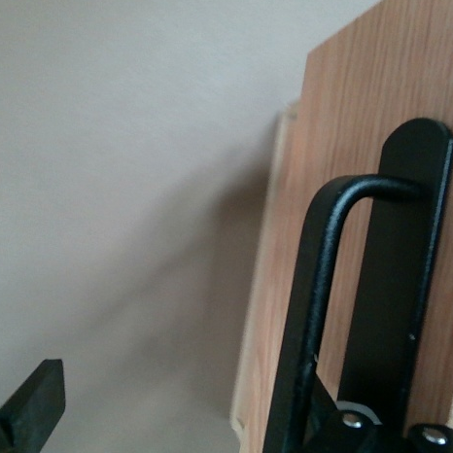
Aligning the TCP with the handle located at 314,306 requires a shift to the right.
